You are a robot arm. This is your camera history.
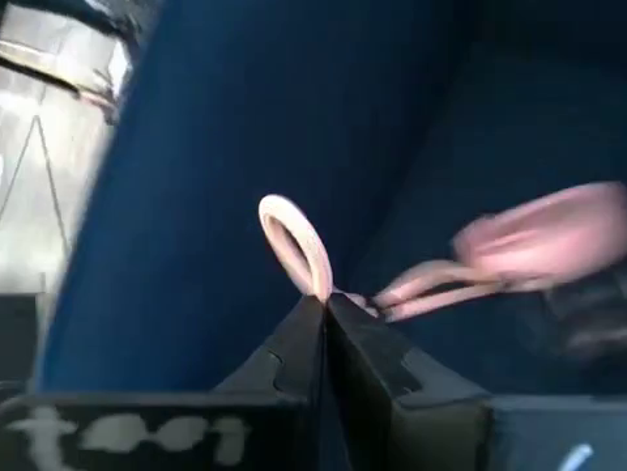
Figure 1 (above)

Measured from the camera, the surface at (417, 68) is 0.315 m away.
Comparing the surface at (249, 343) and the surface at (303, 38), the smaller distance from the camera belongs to the surface at (303, 38).
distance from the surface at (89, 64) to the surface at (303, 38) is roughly 3.158 m
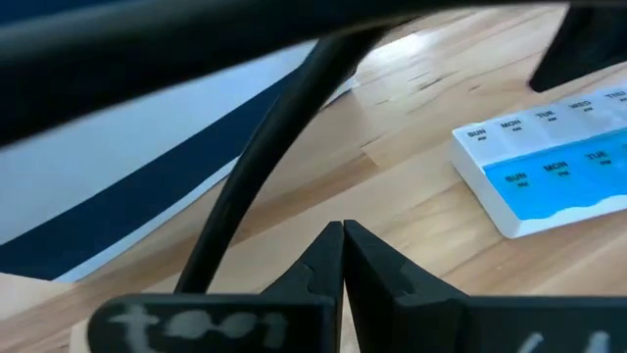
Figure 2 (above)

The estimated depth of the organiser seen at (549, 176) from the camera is 0.200 m.
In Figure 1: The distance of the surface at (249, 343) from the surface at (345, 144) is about 0.161 m.
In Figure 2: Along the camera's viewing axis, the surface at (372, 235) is 0.091 m out.
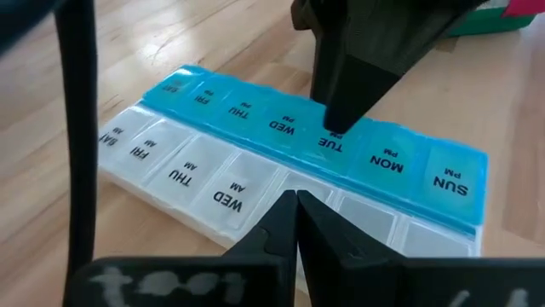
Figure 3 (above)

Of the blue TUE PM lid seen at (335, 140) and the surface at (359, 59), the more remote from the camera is the blue TUE PM lid seen at (335, 140).
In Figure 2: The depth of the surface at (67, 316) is 0.243 m.
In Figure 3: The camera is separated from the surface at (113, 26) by 0.276 m.
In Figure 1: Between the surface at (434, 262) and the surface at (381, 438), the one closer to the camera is the surface at (381, 438).
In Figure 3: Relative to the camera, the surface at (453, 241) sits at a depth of 0.118 m.
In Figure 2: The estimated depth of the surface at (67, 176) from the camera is 0.177 m.
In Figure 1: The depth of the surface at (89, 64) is 2.790 m.
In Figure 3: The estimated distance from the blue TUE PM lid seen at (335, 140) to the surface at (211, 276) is 0.123 m.
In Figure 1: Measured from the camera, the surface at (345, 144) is 0.302 m away.
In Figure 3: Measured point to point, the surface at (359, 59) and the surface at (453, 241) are 0.089 m apart.
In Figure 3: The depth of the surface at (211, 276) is 0.034 m.
